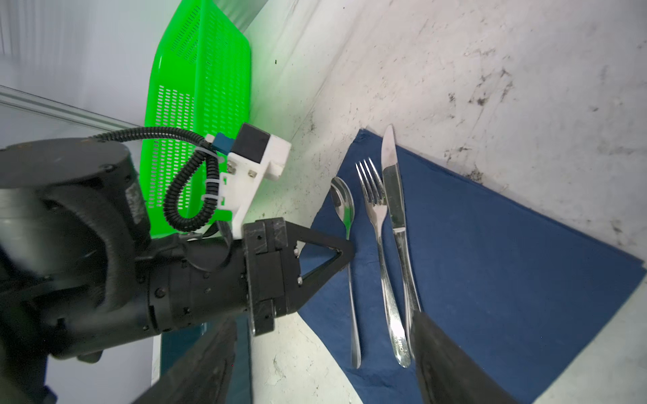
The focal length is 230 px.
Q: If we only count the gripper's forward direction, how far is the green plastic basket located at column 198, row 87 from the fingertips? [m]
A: The gripper's remaining advance to be level with the green plastic basket located at column 198, row 87 is 0.252 m.
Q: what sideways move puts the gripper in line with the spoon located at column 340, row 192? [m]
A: The side-to-side move that centers the gripper on the spoon located at column 340, row 192 is 0.024 m right.
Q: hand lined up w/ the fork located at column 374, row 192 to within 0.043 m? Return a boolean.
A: false
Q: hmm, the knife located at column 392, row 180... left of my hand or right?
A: To reach the knife located at column 392, row 180, the hand has to go right.
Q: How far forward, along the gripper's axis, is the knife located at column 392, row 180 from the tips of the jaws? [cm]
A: The forward distance from the fingertips along the approach axis to the knife located at column 392, row 180 is 12.9 cm.
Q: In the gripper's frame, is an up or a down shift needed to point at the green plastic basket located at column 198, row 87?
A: In the gripper's frame, pointing straight at the green plastic basket located at column 198, row 87 requires the gripper to move up.
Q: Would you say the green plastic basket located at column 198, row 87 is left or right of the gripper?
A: From the hand's current position, the green plastic basket located at column 198, row 87 is to the left.
